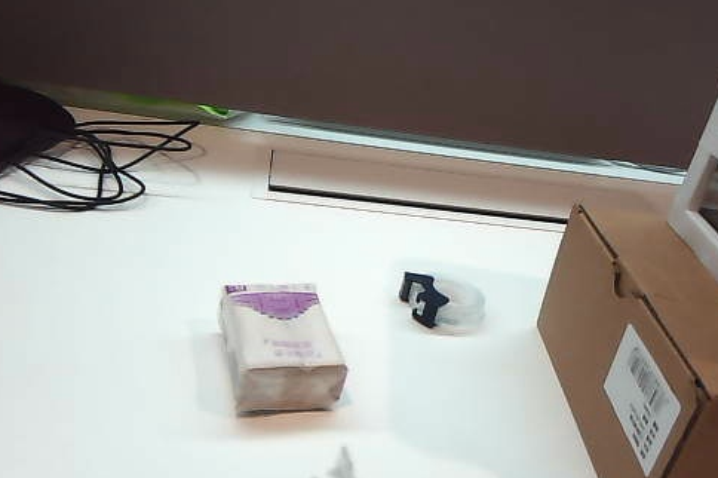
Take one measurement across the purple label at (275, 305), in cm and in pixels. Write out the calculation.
True size ≈ 3.9 cm
Edges: (239, 305), (313, 305)
Apparent size = 313 - 239 = 74 px
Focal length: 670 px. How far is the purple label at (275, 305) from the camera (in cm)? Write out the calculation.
Distance from the camera = focal length × true size / apparent size = 670 × 3.9 / 74 = 35.3 cm
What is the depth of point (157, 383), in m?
0.34
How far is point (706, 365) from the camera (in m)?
0.28
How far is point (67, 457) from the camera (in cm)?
29.0
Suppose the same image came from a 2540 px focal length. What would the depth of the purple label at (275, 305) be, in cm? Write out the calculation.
Distance from the camera = focal length × true size / apparent size = 2540 × 3.9 / 74 = 133.9 cm
